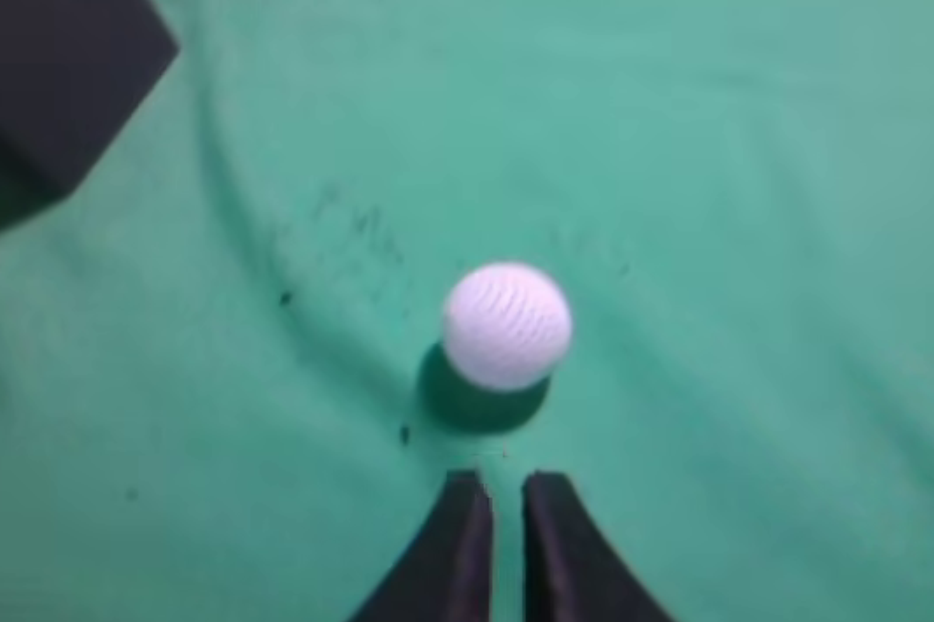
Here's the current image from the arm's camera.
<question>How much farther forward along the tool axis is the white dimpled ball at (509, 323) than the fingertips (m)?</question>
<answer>Approx. 0.119 meters.</answer>
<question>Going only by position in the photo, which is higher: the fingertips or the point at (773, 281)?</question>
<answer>The point at (773, 281).</answer>
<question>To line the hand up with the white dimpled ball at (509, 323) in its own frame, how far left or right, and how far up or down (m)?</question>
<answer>0.005 meters right and 0.038 meters down.</answer>
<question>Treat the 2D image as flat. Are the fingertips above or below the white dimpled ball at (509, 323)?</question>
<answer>Below.</answer>
